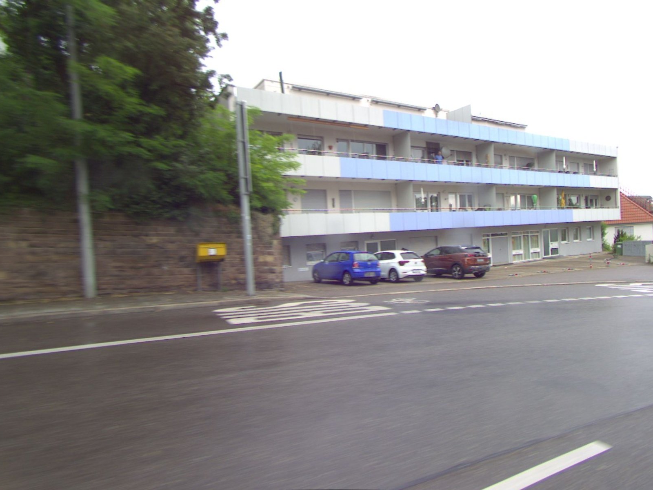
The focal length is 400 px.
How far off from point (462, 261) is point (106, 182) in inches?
588

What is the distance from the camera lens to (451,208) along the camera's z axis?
30019 millimetres

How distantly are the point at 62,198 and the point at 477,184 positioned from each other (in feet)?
82.1

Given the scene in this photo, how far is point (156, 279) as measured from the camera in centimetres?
1229

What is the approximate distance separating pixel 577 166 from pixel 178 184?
36500 millimetres

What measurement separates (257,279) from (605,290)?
38.7 ft

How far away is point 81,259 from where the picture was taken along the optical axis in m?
10.9

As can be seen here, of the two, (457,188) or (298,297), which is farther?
(457,188)

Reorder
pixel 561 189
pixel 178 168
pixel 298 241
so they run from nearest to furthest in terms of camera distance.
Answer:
pixel 178 168
pixel 298 241
pixel 561 189

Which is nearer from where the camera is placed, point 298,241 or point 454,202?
point 298,241

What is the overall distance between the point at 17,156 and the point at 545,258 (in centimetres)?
3259

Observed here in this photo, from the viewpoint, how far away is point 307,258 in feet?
70.3

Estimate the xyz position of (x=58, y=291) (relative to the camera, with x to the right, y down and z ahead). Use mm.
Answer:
(-7187, 1214, 11020)

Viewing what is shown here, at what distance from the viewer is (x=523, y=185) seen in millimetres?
31036

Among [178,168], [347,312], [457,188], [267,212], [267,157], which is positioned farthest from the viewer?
[457,188]

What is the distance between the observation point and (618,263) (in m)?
26.5

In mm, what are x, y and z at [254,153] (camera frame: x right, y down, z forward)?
(-2791, -3385, 15663)

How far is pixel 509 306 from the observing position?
982 centimetres

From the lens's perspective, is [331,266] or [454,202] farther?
[454,202]

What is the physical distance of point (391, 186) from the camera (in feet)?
79.7

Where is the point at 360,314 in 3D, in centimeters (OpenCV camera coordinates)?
(75, 146, 877)

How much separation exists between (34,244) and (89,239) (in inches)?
49.8

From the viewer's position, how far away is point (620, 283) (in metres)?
15.2
